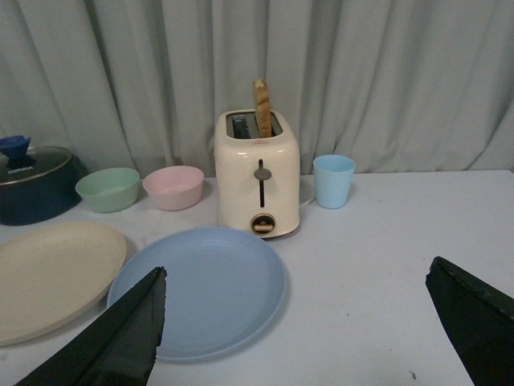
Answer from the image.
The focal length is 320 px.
claw alignment to the blue plate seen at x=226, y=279: Left by 2 in; down by 10 in.
measured fingertip distance to the cream toaster: 14 in.
the blue plate axial distance ahead of gripper: 10 in.
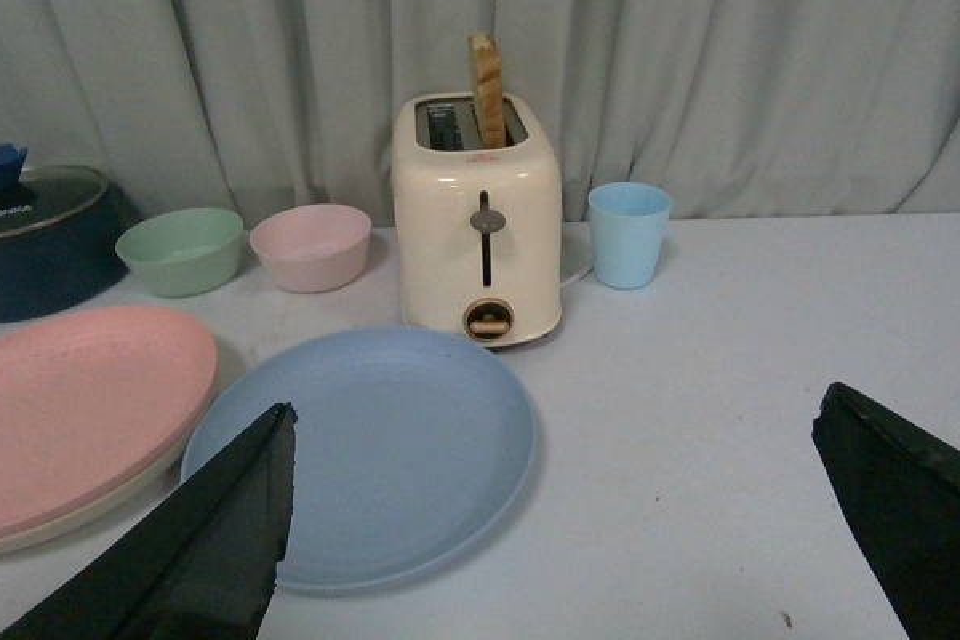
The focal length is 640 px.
claw alignment to the blue plate seen at x=418, y=424: Left by 2 in; down by 10 in.
measured fingertip distance to the cream toaster: 14 in.
the blue plate seen at x=418, y=424 axial distance ahead of gripper: 10 in.
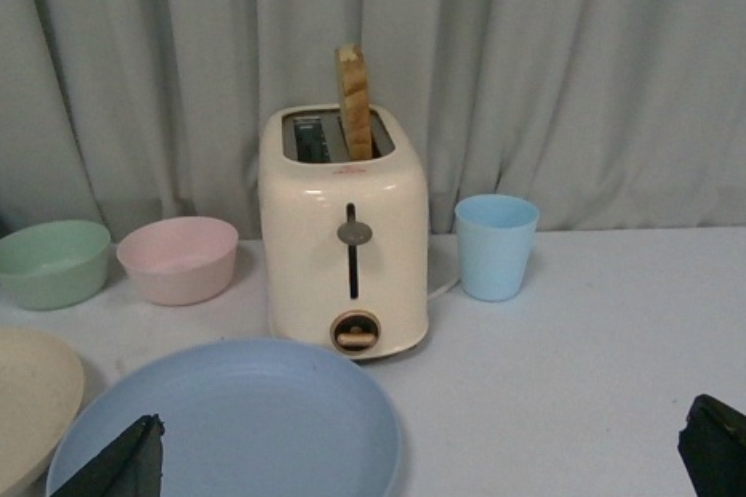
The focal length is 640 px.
claw alignment to the blue plate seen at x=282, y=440: Left by 2 in; down by 10 in.
measured fingertip distance to the cream toaster: 14 in.
the blue plate axial distance ahead of gripper: 10 in.
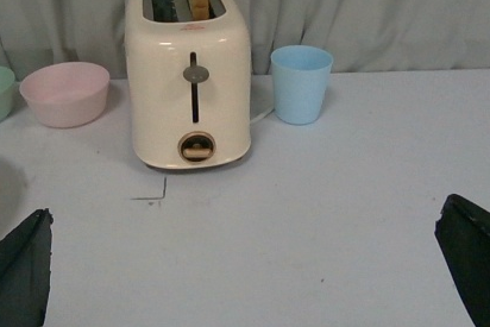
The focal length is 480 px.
measured fingertip distance to the cream toaster: 14 in.
